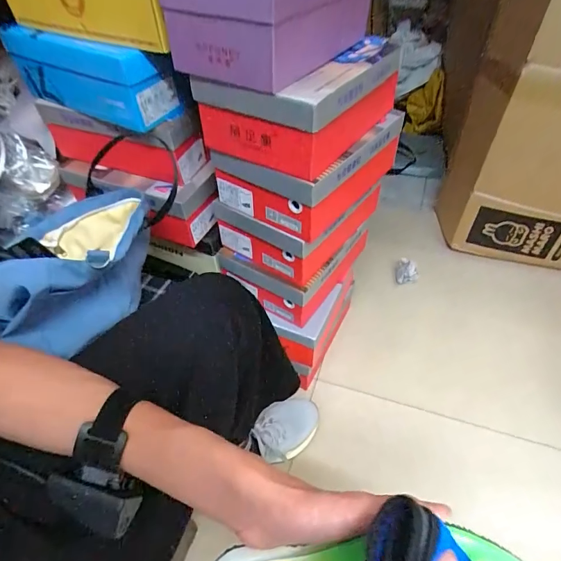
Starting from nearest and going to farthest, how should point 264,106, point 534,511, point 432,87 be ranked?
point 264,106 < point 534,511 < point 432,87

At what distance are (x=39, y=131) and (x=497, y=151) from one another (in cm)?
113.3

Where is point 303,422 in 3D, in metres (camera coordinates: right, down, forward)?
(0.049, 0.307, 0.834)

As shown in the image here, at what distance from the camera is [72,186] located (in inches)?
31.39

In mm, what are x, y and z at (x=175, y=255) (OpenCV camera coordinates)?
(-234, -55, 858)

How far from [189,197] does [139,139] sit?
4.94 inches

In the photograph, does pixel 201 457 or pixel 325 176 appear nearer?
pixel 201 457

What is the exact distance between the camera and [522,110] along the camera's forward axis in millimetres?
1007

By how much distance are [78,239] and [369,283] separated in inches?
32.38

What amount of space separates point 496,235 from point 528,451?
0.599m

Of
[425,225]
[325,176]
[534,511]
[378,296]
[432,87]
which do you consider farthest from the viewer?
[432,87]

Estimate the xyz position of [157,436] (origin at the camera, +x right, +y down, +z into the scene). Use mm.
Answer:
(-91, 116, 288)

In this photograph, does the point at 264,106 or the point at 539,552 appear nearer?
the point at 264,106

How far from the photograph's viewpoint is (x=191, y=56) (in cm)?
52.4

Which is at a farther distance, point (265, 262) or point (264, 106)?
point (265, 262)

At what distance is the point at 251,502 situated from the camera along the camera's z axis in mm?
267

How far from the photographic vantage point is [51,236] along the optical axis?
2.171ft

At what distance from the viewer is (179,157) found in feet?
2.221

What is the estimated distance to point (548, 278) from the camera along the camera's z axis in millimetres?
1158

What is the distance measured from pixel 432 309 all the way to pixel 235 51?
94.5 cm

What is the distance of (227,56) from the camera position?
1.682 feet

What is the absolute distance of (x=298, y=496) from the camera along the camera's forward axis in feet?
0.870

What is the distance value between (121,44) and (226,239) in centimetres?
35.5
